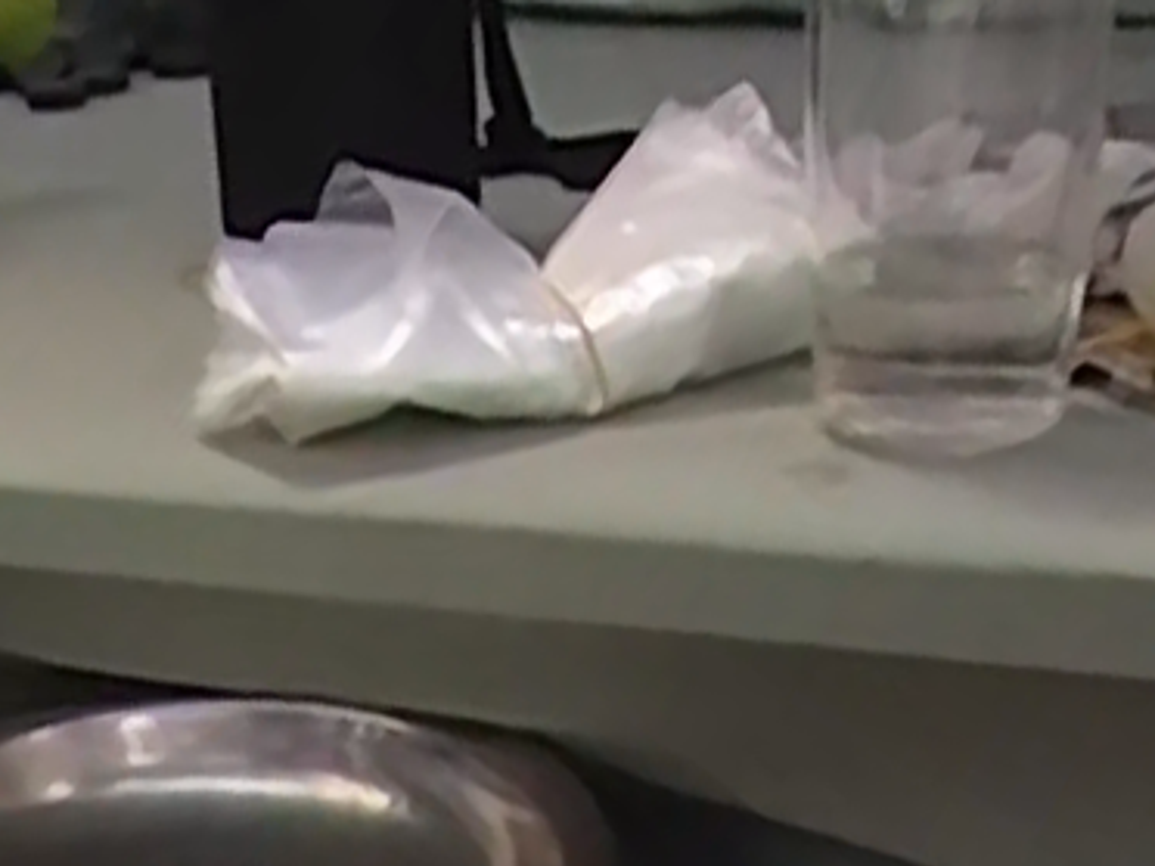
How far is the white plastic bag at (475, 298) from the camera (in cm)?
52.1
